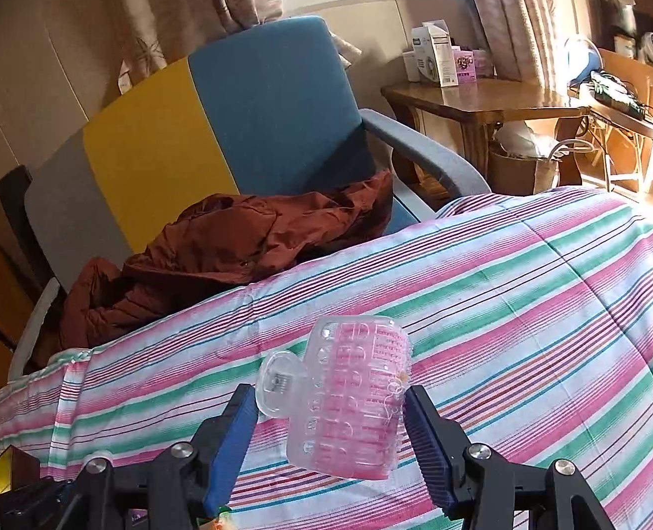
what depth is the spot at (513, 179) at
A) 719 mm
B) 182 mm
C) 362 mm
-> A) 719 mm
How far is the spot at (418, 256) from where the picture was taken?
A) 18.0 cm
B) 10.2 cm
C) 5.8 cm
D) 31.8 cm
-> D) 31.8 cm
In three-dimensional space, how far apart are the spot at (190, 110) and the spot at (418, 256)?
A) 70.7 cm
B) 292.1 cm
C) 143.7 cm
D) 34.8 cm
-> A) 70.7 cm
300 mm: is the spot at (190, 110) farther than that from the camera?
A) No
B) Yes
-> B) Yes
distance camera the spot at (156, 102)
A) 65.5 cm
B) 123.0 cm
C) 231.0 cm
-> A) 65.5 cm
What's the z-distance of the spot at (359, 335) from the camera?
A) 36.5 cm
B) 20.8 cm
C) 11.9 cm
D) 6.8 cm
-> C) 11.9 cm
